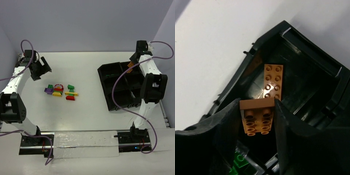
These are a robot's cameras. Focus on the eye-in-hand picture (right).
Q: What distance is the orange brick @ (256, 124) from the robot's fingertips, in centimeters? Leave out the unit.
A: 2.4
